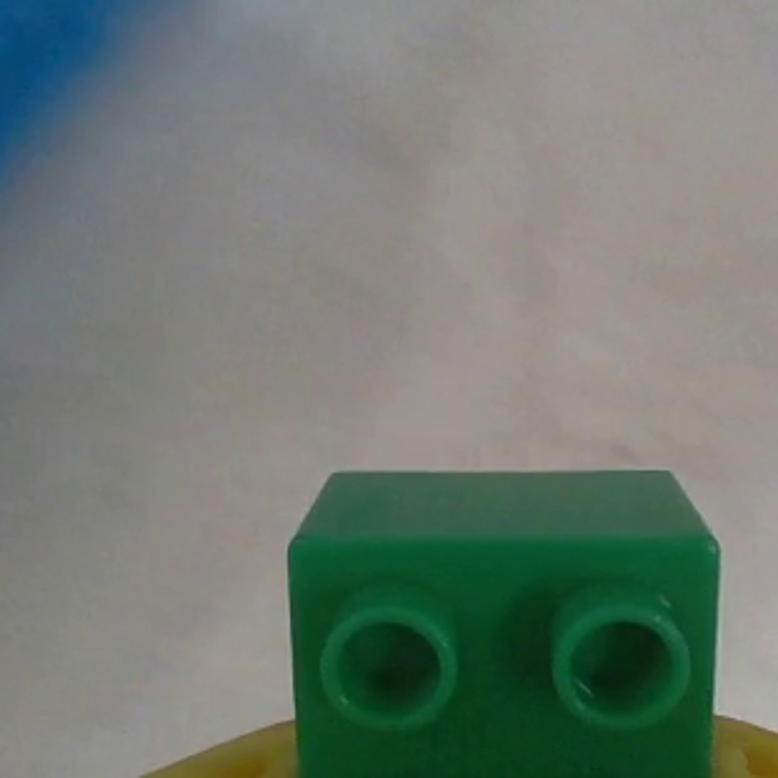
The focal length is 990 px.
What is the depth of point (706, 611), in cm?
7.2
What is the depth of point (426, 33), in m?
0.218
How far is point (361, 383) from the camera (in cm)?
21.3
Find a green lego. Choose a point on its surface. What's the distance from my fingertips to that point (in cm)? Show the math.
Where the fingertips would meet: pixel (504, 777), depth ≈ 9.3 cm
Green lego: pixel (506, 629), depth ≈ 7.2 cm
Forward = object depth − fingertip depth = 7.2 − 9.3 = -2.1 cm
Right of the fingertips ≈ 0.0 cm
Down from the fingertips ≈ -1.9 cm
Straight-line distance = √(forward² + right² + down²) = √((-2.1)² + 0.0² + (-1.9)²) = 2.8 cm
